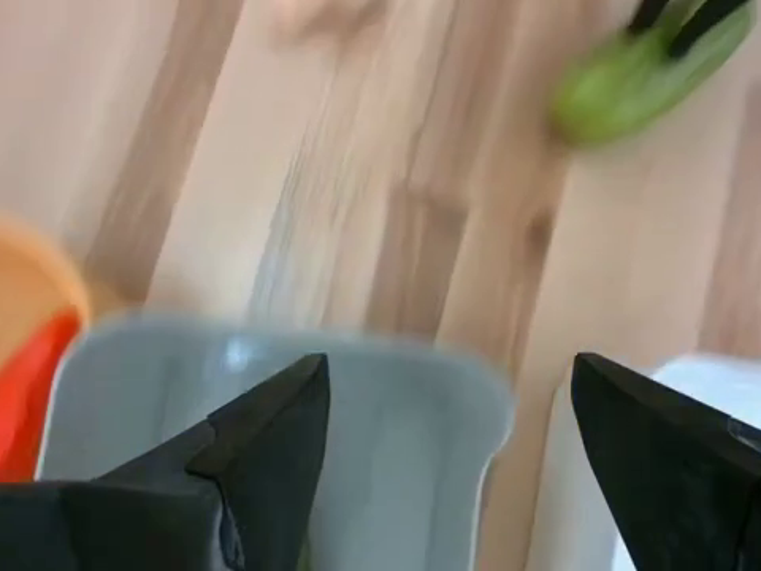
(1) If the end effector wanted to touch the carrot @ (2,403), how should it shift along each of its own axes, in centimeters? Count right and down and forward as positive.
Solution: [-16.6, 5.3, 7.3]
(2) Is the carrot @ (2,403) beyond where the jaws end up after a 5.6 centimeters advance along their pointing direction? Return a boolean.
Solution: true
